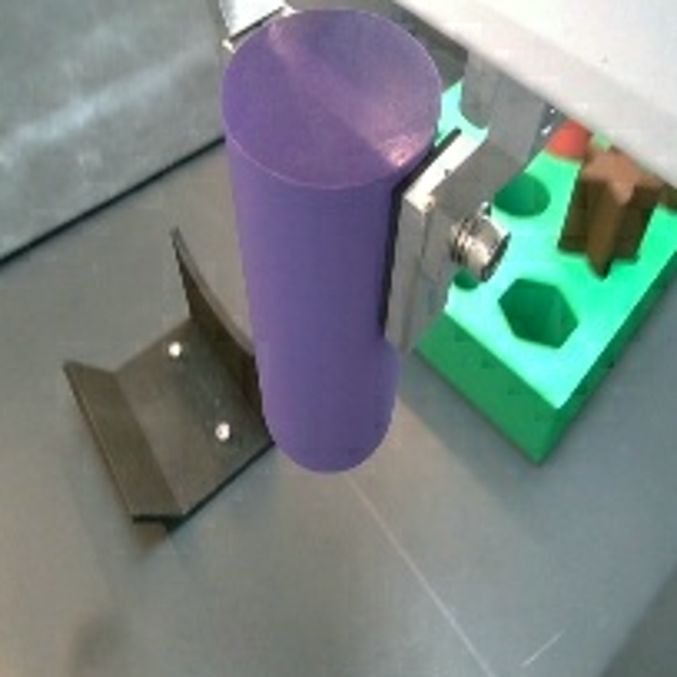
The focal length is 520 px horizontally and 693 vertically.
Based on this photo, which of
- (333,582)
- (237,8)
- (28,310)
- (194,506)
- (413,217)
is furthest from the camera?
(28,310)

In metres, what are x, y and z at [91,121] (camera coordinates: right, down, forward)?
(-0.252, -0.167, 0.514)

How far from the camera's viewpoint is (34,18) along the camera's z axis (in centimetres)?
49.8

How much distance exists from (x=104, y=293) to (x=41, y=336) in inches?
2.31

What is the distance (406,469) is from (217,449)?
0.132m

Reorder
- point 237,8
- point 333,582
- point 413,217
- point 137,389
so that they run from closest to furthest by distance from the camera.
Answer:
point 413,217, point 237,8, point 333,582, point 137,389

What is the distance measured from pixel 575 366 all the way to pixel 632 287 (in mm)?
76

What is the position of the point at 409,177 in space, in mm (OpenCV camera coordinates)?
(15, -26, 113)

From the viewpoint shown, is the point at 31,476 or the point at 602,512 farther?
the point at 31,476

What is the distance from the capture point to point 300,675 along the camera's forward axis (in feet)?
0.954

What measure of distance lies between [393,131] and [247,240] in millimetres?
41

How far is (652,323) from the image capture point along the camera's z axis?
1.374 feet

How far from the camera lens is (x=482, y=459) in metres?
0.360

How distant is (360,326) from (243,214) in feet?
0.121

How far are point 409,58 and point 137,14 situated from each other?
1.697ft

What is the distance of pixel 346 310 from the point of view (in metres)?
0.130

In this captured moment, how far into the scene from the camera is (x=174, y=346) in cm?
40.3

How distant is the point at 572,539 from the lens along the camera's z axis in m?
0.330

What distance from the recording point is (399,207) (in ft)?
0.382

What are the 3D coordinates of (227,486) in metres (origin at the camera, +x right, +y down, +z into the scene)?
(-0.077, 0.076, 0.353)

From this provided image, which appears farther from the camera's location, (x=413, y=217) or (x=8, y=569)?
(x=8, y=569)

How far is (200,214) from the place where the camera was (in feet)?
1.667
